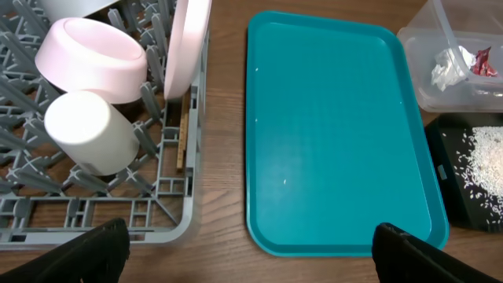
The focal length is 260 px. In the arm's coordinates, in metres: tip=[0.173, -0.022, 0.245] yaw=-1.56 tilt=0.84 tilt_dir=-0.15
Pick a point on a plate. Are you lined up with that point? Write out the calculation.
Plate: at (189, 47)
Spot straight below the gripper: (215, 239)
Gap right in the image ≈ -0.042 m
Gap up in the image ≈ 0.167 m
Image right, in the arm's axes = (cos(yaw), sin(yaw)) = (cos(-1.56), sin(-1.56)) = (0.011, -1.000)
Image up, in the arm's axes = (-sin(yaw), cos(yaw)) = (1.000, 0.011)
Move = gap right × image right + gap up × image up = -0.042 × (0.011, -1.000) + 0.167 × (1.000, 0.011) = (0.167, 0.044) m
Goal = tip + move = (0.173, -0.022) + (0.167, 0.044) = (0.340, 0.022) m
Length of the move = √(0.167² + 0.044²) = 0.173 m
Lined up (within 0.02 m)? 0.173 ≥ 0.02, so no
